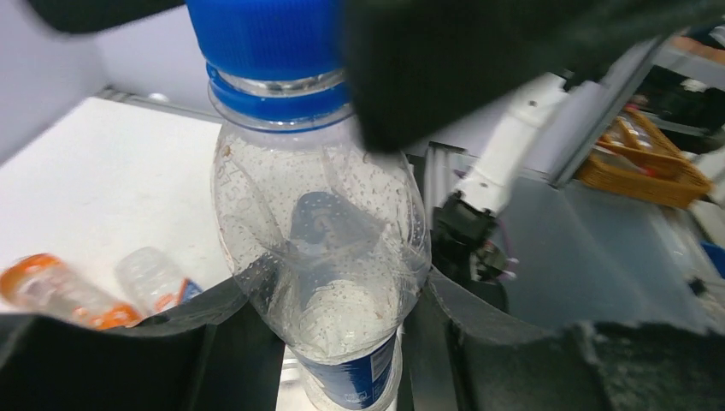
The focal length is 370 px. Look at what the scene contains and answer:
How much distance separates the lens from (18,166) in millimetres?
620

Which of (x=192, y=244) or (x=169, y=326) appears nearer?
(x=169, y=326)

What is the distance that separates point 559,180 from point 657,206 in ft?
0.82

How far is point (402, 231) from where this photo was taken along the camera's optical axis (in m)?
0.09

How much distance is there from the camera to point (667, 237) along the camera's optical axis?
76.4cm

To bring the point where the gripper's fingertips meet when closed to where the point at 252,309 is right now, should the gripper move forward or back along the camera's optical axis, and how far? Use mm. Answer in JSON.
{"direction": "back", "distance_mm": 58}

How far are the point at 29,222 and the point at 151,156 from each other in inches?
8.32

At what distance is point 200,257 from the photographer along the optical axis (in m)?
0.56

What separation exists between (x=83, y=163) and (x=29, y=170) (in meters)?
0.08

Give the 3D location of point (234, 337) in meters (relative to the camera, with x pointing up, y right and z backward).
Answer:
(-0.027, -0.027, -0.079)

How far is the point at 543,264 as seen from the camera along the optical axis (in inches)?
26.10

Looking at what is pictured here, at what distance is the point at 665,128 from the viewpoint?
116.1cm

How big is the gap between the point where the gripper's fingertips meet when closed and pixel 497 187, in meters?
0.39

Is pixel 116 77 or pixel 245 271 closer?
pixel 245 271

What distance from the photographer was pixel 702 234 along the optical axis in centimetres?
210.5

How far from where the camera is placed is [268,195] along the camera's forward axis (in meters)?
0.08

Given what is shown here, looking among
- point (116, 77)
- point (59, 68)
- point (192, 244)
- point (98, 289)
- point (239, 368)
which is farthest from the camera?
point (116, 77)

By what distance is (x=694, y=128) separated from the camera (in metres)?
1.17

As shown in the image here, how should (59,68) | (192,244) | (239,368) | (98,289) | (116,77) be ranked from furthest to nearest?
(116,77) > (59,68) > (192,244) > (98,289) > (239,368)

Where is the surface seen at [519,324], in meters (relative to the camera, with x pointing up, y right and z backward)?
(-0.023, 0.033, -0.076)

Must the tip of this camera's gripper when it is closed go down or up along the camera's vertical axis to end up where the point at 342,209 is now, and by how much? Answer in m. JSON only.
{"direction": "up", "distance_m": 0.017}

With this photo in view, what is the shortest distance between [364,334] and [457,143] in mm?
798

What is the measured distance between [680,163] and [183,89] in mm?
1185

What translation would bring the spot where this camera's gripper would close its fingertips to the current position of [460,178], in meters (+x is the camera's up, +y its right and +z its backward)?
(0.084, 0.218, -0.638)

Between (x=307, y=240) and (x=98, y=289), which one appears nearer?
(x=307, y=240)

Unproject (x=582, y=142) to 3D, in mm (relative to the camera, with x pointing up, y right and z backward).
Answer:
(135, 445, -735)

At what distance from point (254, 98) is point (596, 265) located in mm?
779
